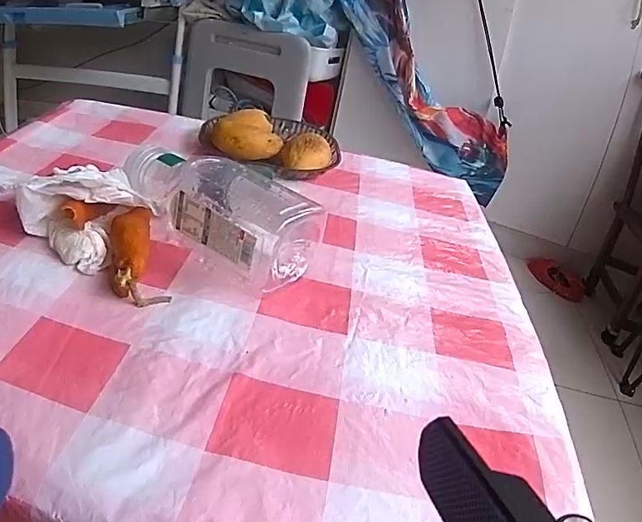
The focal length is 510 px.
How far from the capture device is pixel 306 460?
214 millimetres

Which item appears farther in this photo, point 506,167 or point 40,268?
point 506,167

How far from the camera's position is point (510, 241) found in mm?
1445

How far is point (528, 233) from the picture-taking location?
1.44m

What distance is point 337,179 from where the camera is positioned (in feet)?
1.67

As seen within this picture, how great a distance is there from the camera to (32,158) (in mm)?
410

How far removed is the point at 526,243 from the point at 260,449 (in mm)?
1396

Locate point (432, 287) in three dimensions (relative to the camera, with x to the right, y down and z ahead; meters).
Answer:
(0.083, 0.018, 0.371)

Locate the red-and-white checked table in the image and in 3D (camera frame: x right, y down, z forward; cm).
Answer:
(217,394), at (-4.9, 6.4, 23.6)

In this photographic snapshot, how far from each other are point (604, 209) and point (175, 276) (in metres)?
1.43

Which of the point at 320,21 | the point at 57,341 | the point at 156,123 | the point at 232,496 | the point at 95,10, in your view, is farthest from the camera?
the point at 320,21

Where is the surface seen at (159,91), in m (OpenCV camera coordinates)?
(-0.440, -0.487, 1.346)

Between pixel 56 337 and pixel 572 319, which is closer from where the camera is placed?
pixel 56 337

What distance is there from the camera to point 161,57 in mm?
1427

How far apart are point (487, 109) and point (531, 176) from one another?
23.6 centimetres

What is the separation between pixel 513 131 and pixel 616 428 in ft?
2.57

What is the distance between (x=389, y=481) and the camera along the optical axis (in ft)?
0.70

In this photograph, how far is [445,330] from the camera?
325mm

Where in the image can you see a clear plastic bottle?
[242, 219]
